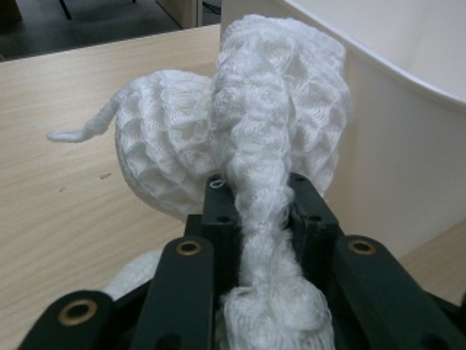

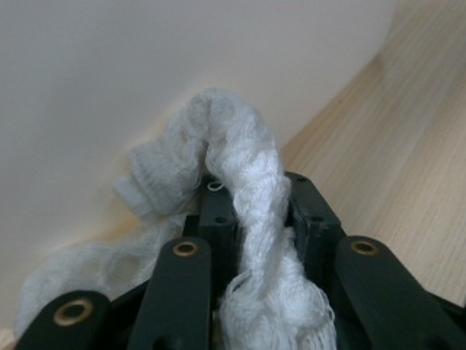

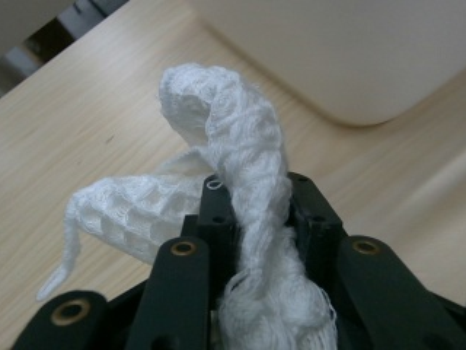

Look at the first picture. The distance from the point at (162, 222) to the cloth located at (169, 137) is 13 centimeters.
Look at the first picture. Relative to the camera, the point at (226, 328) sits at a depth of 7 centimeters.
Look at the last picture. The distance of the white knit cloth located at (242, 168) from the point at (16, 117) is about 36 centimeters.
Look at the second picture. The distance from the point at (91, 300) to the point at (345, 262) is 5 centimeters.
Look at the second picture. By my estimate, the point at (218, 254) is 8 centimeters from the camera.
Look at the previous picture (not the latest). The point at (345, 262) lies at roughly 7 centimeters from the camera.
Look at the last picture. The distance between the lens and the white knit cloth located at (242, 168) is 9 centimeters.
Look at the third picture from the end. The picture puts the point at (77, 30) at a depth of 162 centimeters.
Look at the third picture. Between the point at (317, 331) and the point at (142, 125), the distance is 23 centimeters.
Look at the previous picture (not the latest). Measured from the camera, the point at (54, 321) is 5 centimeters away.
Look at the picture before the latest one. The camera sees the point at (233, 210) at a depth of 9 centimeters.
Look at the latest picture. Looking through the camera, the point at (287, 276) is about 8 centimeters away.
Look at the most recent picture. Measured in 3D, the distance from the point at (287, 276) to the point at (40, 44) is 202 centimeters.
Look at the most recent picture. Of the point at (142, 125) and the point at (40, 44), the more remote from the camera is the point at (40, 44).
